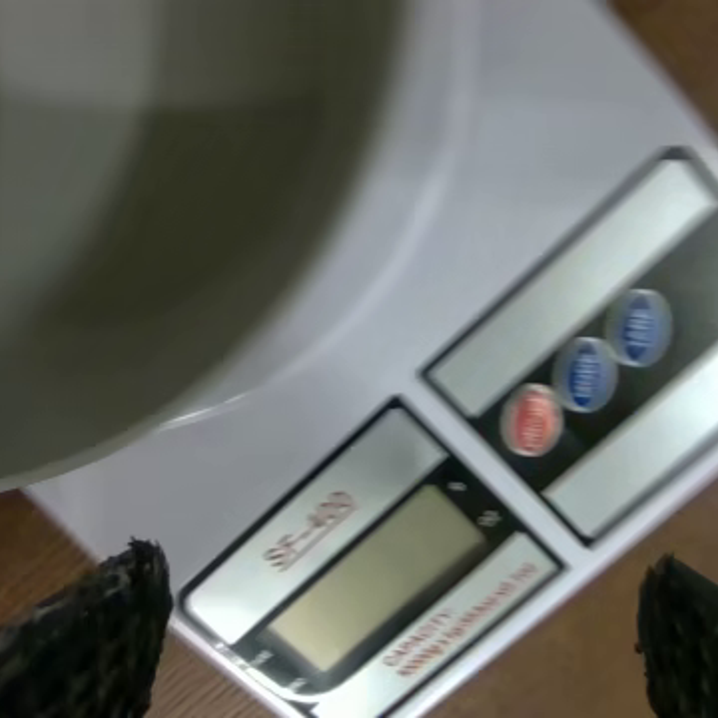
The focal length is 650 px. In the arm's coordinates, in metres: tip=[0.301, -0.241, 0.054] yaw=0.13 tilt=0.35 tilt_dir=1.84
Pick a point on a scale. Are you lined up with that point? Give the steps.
Scale: at (469, 417)
Where the gripper would land: (420, 497)
Gap right in the image ~ 0.010 m
Gap up in the image ~ 0.017 m
Image right, in the arm's axes = (cos(yaw), sin(yaw)) = (cos(0.13), sin(0.13)) = (0.992, 0.130)
Image up, in the arm's axes = (-sin(yaw), cos(yaw)) = (-0.130, 0.992)
Move = gap right * image right + gap up * image up = 0.010 * (0.992, 0.130) + 0.017 * (-0.130, 0.992) = (0.008, 0.018) m
Target = tip + move = (0.301, -0.241) + (0.008, 0.018) = (0.309, -0.223) m
Length of the move = sqrt(0.008**2 + 0.018**2) = 0.01970 m
Lined up (within 0.02 m)? 0.01970 < 0.02, so yes
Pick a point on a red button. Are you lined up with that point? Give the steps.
Red button: at (531, 421)
Where the gripper would land: (420, 497)
Gap right in the image ~ 0.023 m
Gap up in the image ~ 0.016 m
Image right, in the arm's axes = (cos(yaw), sin(yaw)) = (cos(0.13), sin(0.13)) = (0.992, 0.130)
Image up, in the arm's axes = (-sin(yaw), cos(yaw)) = (-0.130, 0.992)
Move = gap right * image right + gap up * image up = 0.023 * (0.992, 0.130) + 0.016 * (-0.130, 0.992) = (0.021, 0.019) m
Target = tip + move = (0.301, -0.241) + (0.021, 0.019) = (0.322, -0.222) m
Length of the move = sqrt(0.021**2 + 0.019**2) = 0.028 m
Lined up (within 0.02 m)? 0.028 >= 0.02, so no
